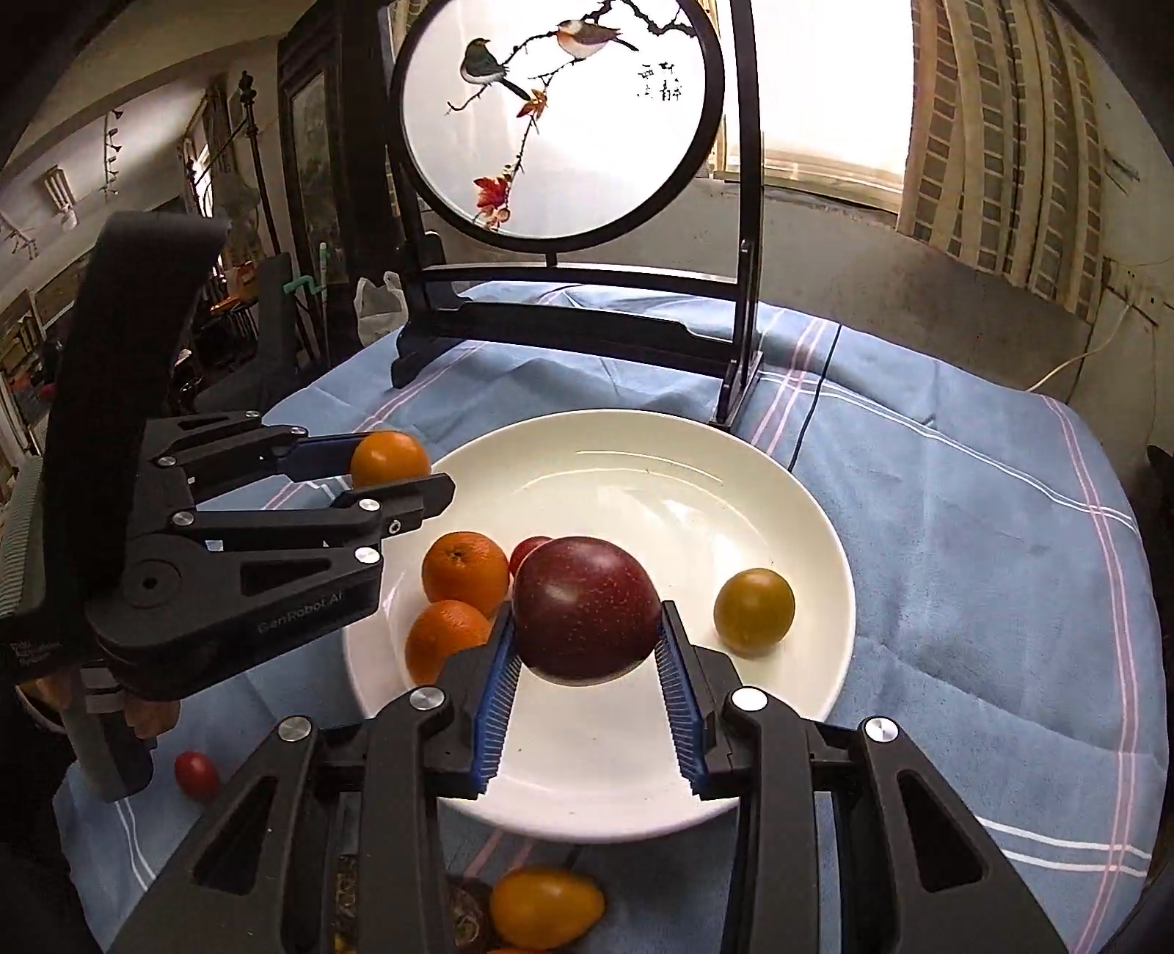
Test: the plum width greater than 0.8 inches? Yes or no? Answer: yes
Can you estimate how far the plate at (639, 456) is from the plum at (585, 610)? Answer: 8.0 inches
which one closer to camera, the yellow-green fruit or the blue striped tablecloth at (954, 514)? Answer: the yellow-green fruit
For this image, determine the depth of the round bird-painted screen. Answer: 10.1 inches
